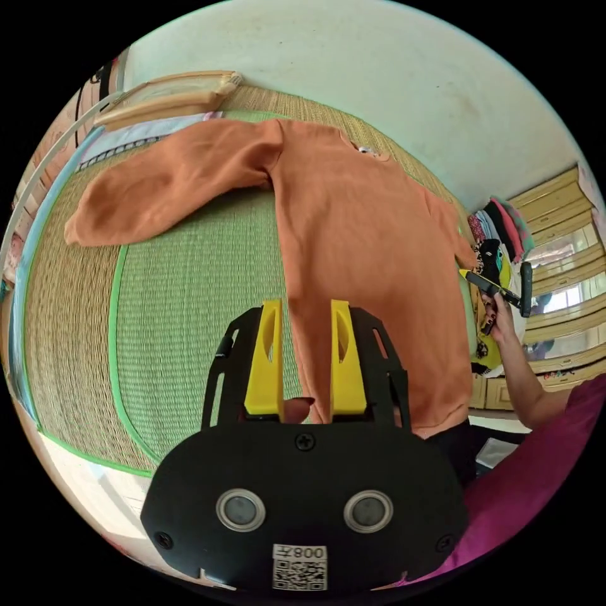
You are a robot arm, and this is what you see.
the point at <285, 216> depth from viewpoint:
23.4 centimeters
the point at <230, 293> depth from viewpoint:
21.5 centimeters
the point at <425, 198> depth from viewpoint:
44.7 centimeters
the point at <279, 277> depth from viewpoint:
24.6 centimeters
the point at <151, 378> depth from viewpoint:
15.4 centimeters
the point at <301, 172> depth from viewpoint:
26.8 centimeters
